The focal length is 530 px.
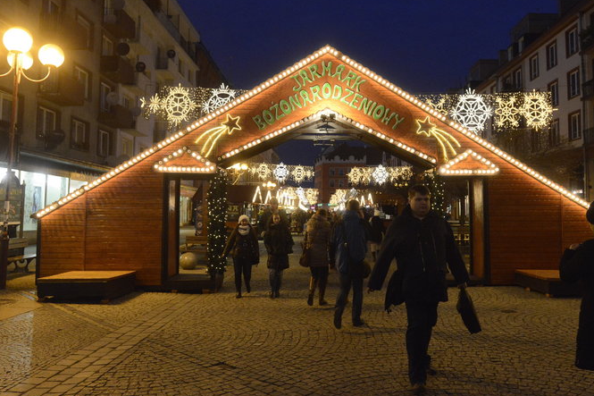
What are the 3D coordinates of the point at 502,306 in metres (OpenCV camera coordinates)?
(3.71, 1.95, 9.48)

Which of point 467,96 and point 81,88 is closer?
point 467,96

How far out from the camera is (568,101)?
111ft

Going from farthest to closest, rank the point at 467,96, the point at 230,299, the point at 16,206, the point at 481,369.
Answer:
the point at 16,206
the point at 467,96
the point at 230,299
the point at 481,369

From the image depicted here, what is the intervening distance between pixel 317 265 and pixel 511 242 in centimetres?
519

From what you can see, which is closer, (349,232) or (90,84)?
(349,232)

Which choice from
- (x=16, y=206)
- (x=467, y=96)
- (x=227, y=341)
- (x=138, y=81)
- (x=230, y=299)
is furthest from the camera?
(x=138, y=81)

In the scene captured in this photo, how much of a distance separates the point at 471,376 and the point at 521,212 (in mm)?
7662

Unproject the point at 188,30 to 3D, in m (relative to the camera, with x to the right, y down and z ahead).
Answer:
(-9.64, -14.82, 47.19)

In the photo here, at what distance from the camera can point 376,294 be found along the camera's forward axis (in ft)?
35.5

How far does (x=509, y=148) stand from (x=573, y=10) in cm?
1109

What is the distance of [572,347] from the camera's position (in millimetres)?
6547

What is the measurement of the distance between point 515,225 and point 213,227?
7.00 meters

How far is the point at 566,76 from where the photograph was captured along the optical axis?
112 feet

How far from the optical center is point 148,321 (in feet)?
28.2

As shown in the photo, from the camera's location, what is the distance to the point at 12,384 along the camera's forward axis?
5503mm

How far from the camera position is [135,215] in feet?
39.8

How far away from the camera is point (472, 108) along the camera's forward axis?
43.5ft

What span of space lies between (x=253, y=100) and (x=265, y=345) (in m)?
7.00

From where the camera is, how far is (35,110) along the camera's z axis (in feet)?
75.0

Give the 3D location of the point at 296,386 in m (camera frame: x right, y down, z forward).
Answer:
(0.00, 1.85, 5.30)

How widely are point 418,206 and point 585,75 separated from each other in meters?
32.1

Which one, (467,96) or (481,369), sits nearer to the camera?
(481,369)
